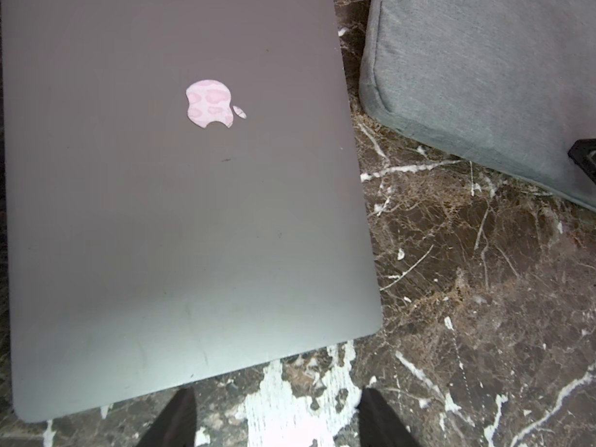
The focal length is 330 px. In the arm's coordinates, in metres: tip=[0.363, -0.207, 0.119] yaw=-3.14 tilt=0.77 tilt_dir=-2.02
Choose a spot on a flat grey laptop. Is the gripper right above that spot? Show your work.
Flat grey laptop: at (149, 206)
Where the gripper would land: (209, 350)
Error right in the picture ≈ -0.037 m
Error up in the picture ≈ 0.073 m
Picture right, in the arm's axes = (cos(yaw), sin(yaw)) = (cos(-3.14), sin(-3.14)) = (-1.000, -0.002)
Picture up, in the arm's axes = (-sin(yaw), cos(yaw)) = (0.002, -1.000)
Move = error right · picture right + error up · picture up = -0.037 · (-1.000, -0.002) + 0.073 · (0.002, -1.000) = (0.037, -0.073) m
New position = tip + move = (0.363, -0.207) + (0.037, -0.073) = (0.400, -0.280) m
Distance to move = √(0.037² + (-0.073)²) = 0.082 m
Lined up (within 0.02 m)? 0.082 ≥ 0.02, so no
